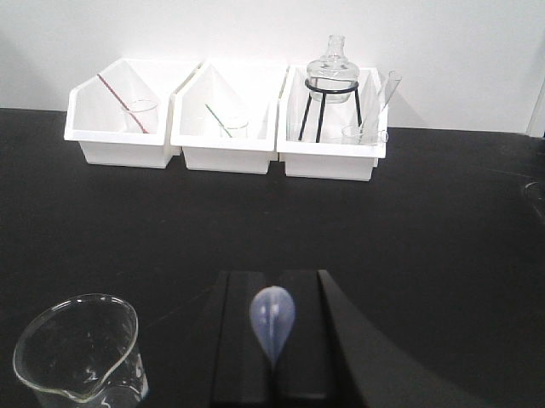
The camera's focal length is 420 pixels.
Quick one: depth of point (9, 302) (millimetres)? 422 mm
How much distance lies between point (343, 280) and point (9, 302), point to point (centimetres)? 33.9 cm
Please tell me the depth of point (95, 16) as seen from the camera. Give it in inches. 29.5 in
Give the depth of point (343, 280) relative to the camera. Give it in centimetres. 45.3 cm
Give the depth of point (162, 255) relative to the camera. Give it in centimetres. 48.5 cm
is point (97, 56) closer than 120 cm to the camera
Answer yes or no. yes
